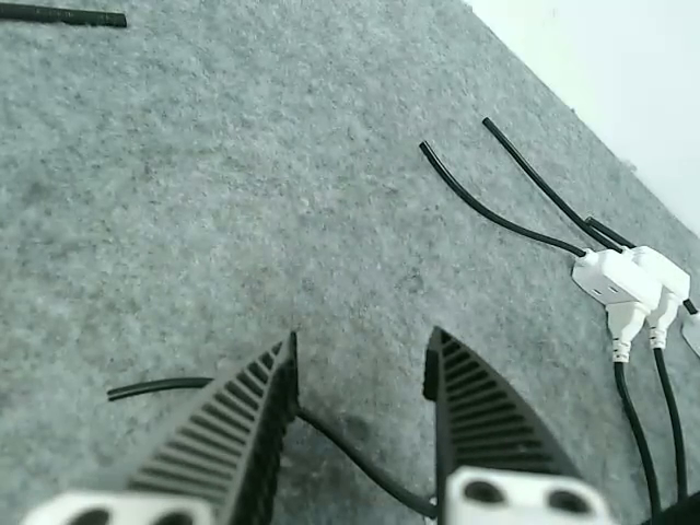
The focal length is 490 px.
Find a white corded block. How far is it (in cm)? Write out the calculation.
Location: (606, 273)
Endpoints: (574, 265), (659, 296)
Size in pixels = √((659 − 574)² + (296 − 265)²) = 90 px
Actual size ≈ 5.5 cm
Distance from the camera = focal length × actual size ÷ size in pixels = 490 × 5.5 ÷ 90 = 29.9 cm
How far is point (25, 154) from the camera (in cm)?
16.7
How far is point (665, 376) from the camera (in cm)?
32.8
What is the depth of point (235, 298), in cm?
18.9
